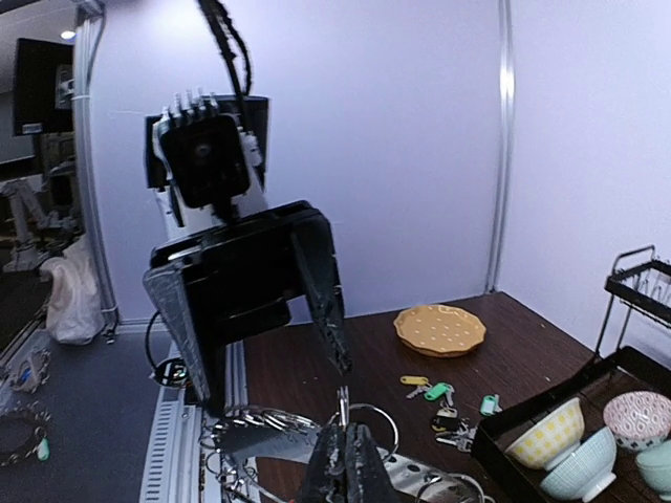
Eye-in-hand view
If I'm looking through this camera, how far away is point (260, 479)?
The depth is 38.9 cm.
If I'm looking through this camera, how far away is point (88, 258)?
The depth is 68.4 cm.
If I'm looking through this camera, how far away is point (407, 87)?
The depth is 75.8 cm.
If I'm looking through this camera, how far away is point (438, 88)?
The depth is 77.7 cm.
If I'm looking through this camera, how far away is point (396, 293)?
The depth is 91.4 cm.
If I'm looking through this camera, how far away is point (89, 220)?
The depth is 63.8 cm.
